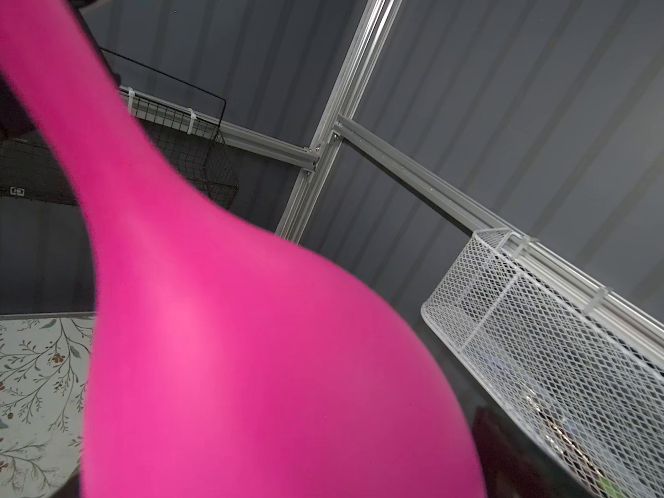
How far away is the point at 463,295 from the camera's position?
0.336m

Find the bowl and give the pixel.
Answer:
(230, 358)

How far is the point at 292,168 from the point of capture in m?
0.710

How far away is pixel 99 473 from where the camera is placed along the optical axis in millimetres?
43

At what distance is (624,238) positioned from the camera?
0.343m

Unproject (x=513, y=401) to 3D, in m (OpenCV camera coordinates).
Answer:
(0.168, 0.132, 0.305)

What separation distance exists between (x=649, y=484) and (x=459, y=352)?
0.155 meters

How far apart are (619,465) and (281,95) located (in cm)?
64.9

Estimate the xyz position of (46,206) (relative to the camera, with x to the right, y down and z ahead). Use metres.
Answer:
(-0.464, -0.065, 0.510)

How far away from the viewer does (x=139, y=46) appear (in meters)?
0.459

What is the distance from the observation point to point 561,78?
0.393 m

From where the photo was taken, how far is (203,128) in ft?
1.783

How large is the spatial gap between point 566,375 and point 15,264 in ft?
2.573

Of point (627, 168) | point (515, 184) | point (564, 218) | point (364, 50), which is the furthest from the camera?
point (364, 50)

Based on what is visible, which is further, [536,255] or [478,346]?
[536,255]

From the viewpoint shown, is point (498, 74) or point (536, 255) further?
point (498, 74)

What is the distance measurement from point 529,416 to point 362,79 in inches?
23.24

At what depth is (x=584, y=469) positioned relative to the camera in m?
0.268
